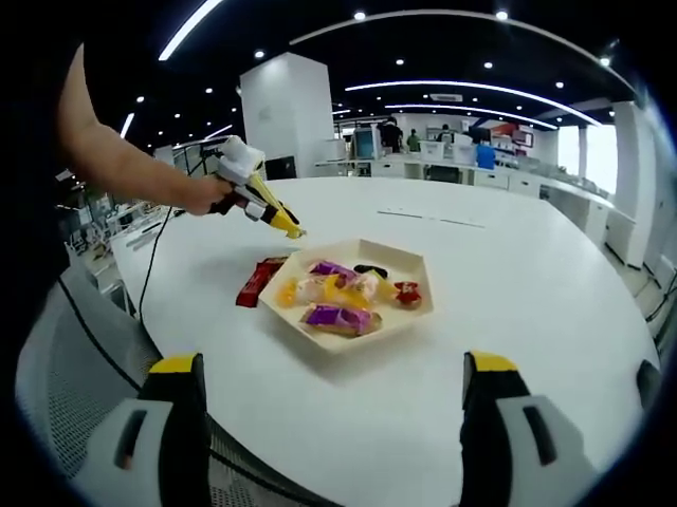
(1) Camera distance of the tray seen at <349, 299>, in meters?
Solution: Around 0.259 meters.
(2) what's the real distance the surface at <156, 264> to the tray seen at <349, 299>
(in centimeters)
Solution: They're about 52.9 centimeters apart.
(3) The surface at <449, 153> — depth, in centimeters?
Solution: The surface at <449, 153> sits about 208.6 centimeters away.
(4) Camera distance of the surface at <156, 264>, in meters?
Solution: Approximately 0.449 meters.
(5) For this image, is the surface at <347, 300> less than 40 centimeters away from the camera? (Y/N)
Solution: Y
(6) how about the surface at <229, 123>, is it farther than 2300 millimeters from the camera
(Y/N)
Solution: Y
